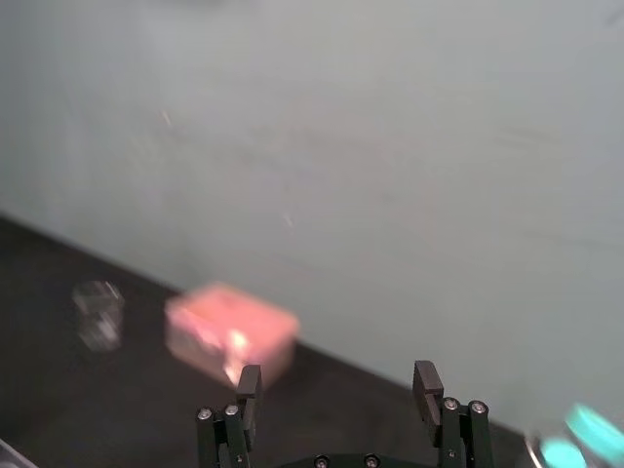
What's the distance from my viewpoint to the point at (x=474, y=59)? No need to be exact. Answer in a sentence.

In camera coordinates, the point at (x=474, y=59) has a depth of 0.57m.

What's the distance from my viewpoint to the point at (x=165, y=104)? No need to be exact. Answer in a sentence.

In camera coordinates, the point at (x=165, y=104) has a depth of 0.82m.

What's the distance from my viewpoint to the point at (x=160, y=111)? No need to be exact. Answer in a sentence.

In camera coordinates, the point at (x=160, y=111) has a depth of 0.83m.

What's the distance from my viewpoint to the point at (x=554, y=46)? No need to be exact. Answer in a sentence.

In camera coordinates, the point at (x=554, y=46) has a depth of 0.53m.

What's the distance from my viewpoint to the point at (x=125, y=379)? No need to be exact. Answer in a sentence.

In camera coordinates, the point at (x=125, y=379) has a depth of 0.37m.

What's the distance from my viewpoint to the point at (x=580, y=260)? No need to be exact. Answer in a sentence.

In camera coordinates, the point at (x=580, y=260) has a depth of 0.58m.

